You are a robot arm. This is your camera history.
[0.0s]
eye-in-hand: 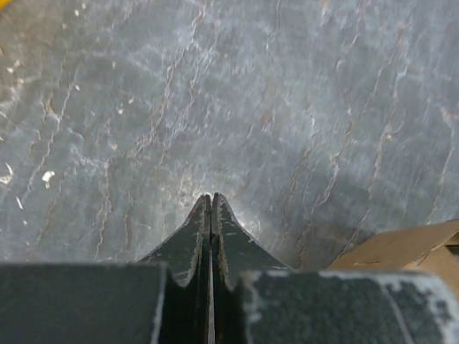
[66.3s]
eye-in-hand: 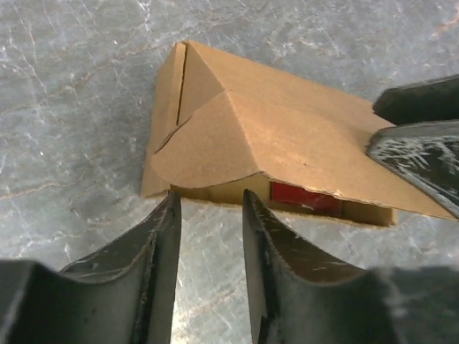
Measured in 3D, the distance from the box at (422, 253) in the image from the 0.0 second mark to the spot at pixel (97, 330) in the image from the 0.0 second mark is 22 centimetres.
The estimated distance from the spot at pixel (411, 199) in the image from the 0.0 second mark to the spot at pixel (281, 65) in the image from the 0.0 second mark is 16 centimetres.
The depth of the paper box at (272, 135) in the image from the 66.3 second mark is 12 centimetres.
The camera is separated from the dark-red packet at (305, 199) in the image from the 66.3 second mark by 28 centimetres.
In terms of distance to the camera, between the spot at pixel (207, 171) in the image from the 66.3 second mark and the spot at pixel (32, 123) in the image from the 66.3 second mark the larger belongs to the spot at pixel (32, 123) in the image from the 66.3 second mark.
